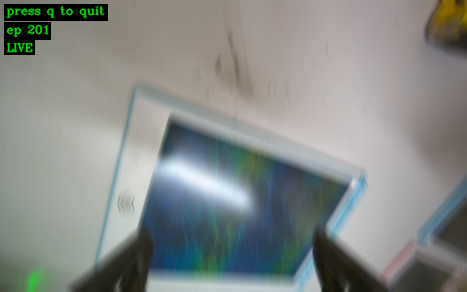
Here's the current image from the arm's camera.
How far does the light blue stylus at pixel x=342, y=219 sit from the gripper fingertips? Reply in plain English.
The gap between the jaw tips and the light blue stylus at pixel x=342, y=219 is about 211 millimetres.
